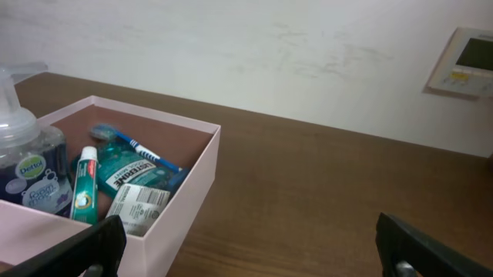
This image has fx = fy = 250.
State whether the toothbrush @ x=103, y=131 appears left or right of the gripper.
left
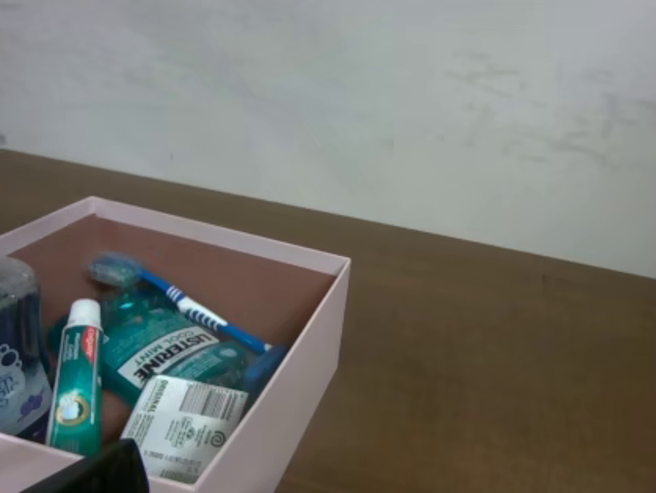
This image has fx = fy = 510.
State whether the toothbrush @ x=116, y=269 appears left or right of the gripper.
left
